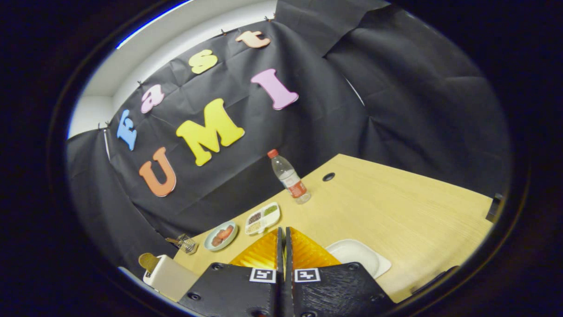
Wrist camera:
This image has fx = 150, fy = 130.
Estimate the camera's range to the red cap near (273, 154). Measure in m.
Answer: 0.482
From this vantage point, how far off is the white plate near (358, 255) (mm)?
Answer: 186
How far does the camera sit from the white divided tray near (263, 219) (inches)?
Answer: 20.7
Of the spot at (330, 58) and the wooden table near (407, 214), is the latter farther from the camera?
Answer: no
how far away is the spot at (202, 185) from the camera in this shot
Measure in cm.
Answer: 79.8
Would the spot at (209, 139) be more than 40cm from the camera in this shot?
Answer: yes
